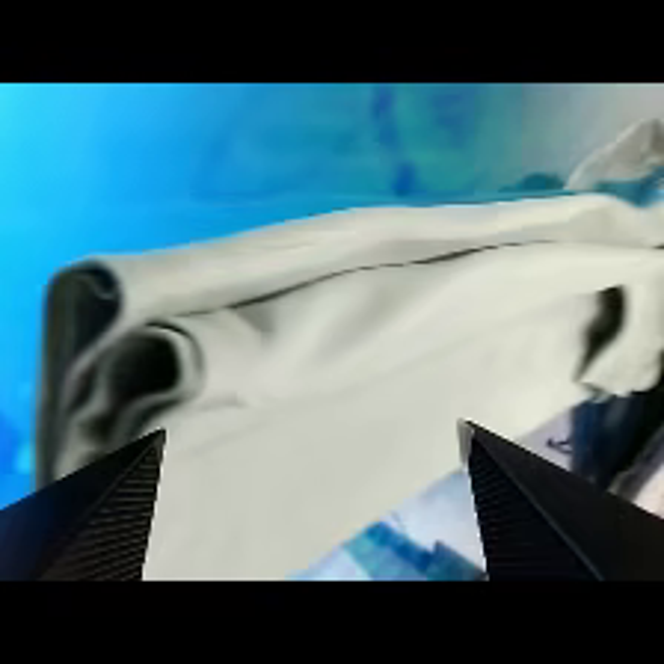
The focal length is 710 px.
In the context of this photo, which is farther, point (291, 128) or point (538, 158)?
point (538, 158)

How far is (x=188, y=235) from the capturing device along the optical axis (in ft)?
0.777

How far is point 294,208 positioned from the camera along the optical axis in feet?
0.895

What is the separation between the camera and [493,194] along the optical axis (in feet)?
1.295

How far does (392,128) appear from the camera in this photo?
0.302m

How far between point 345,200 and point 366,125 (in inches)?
1.20

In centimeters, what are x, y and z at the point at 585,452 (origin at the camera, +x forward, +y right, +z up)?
(78.7, 30.5, -12.0)

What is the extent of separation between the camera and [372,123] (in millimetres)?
289

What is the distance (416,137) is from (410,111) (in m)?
0.015

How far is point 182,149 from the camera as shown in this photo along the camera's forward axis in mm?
224

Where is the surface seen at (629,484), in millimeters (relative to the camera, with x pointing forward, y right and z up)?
(869, 391, -173)

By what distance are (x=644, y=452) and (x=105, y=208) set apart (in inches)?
32.19

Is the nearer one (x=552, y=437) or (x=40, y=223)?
(x=40, y=223)

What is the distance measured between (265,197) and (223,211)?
2.0 centimetres

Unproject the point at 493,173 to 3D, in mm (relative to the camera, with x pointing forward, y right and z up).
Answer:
(385, 100, 92)

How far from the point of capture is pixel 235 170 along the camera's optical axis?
0.793 feet

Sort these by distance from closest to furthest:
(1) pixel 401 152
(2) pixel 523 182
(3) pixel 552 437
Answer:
(1) pixel 401 152 → (2) pixel 523 182 → (3) pixel 552 437

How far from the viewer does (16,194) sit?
189mm

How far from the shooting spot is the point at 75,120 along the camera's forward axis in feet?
0.638

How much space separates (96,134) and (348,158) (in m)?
0.116

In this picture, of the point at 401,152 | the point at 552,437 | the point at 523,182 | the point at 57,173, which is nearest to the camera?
the point at 57,173

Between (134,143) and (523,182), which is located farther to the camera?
(523,182)

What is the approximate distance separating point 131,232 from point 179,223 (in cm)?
1.8
